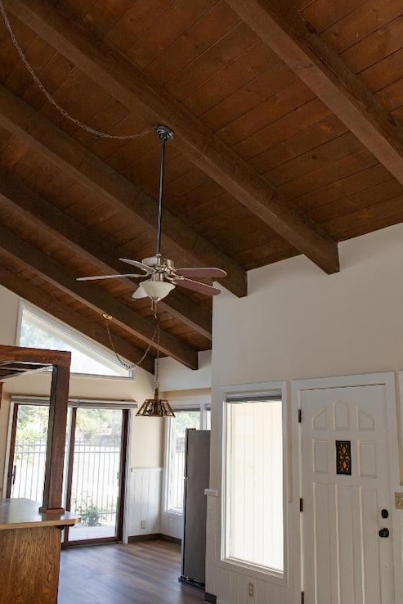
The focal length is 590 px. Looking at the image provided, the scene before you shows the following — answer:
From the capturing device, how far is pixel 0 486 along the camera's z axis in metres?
7.80

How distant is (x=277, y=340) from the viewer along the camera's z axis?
5488mm

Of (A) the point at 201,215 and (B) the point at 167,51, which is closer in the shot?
(B) the point at 167,51

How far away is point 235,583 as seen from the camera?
5.46 metres

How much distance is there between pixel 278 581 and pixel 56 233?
383 centimetres

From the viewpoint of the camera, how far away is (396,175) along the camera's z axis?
3793 mm

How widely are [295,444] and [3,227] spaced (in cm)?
404

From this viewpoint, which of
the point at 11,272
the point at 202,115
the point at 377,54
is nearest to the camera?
the point at 377,54

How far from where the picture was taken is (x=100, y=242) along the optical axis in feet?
21.0

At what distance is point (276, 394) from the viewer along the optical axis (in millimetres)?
5387

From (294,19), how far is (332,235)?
213cm

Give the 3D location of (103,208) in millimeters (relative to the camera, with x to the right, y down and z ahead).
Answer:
(-972, -930, 5919)

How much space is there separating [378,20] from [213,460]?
167 inches

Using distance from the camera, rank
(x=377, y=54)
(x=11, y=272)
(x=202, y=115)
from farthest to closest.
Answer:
(x=11, y=272) → (x=202, y=115) → (x=377, y=54)

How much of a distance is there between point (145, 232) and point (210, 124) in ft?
6.25

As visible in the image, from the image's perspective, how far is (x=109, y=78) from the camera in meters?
3.94

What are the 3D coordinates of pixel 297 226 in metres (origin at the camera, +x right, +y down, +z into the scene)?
(0.78, -0.62, 4.80)

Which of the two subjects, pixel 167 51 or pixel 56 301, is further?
pixel 56 301

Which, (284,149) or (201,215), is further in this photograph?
(201,215)

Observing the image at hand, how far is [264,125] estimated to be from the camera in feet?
13.9

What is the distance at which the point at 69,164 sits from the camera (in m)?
4.92

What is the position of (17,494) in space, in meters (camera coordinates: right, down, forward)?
(-2.46, 2.57, 8.03)

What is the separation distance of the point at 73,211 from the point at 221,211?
5.54ft
